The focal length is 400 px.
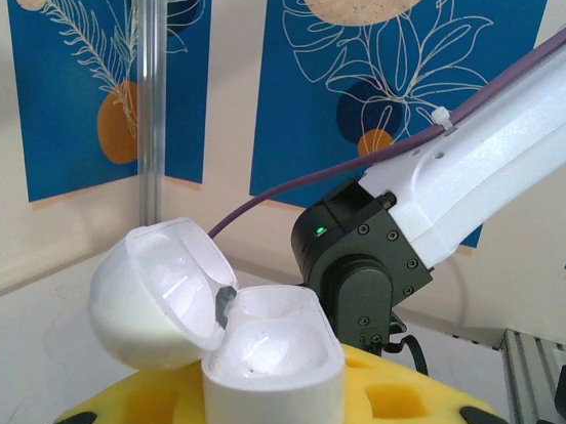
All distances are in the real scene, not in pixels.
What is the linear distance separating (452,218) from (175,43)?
0.720m

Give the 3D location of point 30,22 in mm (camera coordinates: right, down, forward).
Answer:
(-369, -278, 575)

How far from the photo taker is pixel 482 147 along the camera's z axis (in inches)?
8.59

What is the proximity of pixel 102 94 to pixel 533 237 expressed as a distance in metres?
0.767

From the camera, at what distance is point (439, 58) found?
2.033 ft

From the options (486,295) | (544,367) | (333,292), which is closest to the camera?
(333,292)

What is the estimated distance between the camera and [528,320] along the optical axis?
0.660 meters

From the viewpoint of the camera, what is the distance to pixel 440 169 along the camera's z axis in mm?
220

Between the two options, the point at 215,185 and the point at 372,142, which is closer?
the point at 372,142

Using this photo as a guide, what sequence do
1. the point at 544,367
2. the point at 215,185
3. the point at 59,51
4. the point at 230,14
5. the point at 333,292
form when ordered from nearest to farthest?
the point at 333,292, the point at 544,367, the point at 59,51, the point at 230,14, the point at 215,185

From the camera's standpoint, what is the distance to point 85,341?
0.523 m

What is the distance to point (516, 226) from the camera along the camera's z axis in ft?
2.079

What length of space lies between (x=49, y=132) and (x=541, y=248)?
2.628ft

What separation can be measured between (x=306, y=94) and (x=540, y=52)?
501 mm

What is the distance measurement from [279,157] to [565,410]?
553 millimetres

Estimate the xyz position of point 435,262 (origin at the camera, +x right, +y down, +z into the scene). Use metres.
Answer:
(0.088, 0.029, 0.234)

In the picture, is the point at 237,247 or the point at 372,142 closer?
the point at 372,142

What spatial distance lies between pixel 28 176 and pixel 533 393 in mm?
794

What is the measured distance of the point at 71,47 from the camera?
64.6 centimetres

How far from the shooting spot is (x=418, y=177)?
22.4 cm

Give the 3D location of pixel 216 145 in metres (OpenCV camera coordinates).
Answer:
(-0.133, -0.133, 0.809)

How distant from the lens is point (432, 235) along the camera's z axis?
0.744 ft

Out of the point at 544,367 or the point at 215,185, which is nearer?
the point at 544,367
